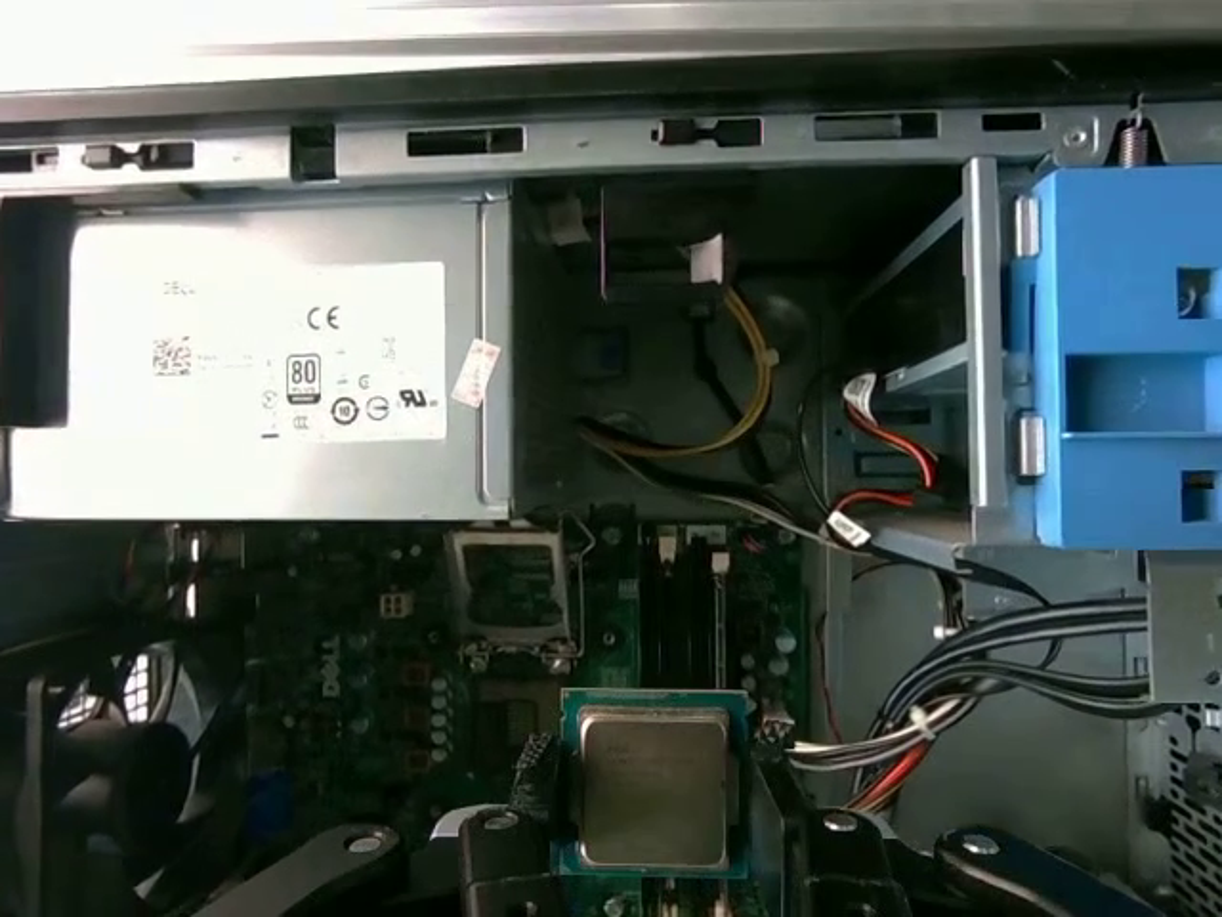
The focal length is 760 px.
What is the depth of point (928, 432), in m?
0.313
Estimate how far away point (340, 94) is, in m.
0.171
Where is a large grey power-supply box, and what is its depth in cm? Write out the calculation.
Location: (287, 358)
Endpoints: (69, 355), (512, 355)
Size in pixels = 512 - 69 = 443 px
True size ~ 11.4 cm
Depth = focal length * true size / size in pixels = 760 * 11.4 / 443 = 19.6 cm
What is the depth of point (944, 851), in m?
0.105
